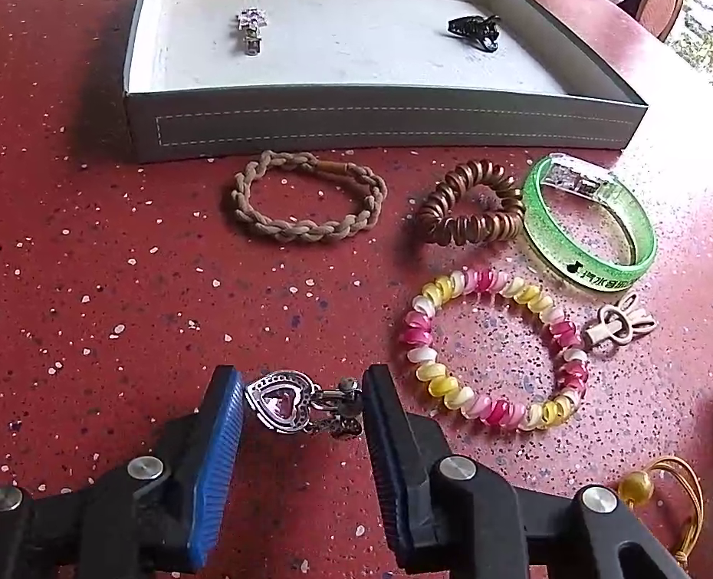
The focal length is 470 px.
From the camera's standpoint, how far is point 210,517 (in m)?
0.072

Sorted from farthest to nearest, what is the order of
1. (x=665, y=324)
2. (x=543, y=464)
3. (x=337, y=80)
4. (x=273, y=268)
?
(x=337, y=80), (x=665, y=324), (x=273, y=268), (x=543, y=464)

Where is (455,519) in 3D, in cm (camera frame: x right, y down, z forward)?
(1.7, 3.9, 7.2)

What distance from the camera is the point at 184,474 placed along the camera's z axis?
0.243 ft

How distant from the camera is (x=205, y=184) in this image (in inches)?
7.30

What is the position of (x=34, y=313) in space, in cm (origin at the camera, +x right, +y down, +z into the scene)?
(-11.4, 1.0, 14.0)

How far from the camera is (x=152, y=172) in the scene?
18.5 cm

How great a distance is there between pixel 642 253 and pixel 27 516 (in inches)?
9.75

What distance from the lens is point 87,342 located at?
13.9 centimetres

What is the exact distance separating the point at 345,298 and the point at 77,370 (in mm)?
95

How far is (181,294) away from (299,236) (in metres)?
0.048

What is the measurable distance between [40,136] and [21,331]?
11.3 cm

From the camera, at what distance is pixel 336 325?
0.526 feet

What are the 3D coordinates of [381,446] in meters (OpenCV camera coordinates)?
(0.005, 0.031, 0.090)

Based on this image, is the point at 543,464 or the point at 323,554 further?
the point at 543,464

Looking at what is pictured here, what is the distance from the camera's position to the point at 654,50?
0.427m

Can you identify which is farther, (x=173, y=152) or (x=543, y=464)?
(x=173, y=152)

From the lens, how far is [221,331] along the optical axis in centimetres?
15.1

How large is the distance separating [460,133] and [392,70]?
0.068 meters

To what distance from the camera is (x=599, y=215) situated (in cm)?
22.3

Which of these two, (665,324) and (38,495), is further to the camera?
(665,324)

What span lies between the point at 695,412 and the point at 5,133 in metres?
0.360

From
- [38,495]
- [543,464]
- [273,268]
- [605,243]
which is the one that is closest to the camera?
[38,495]
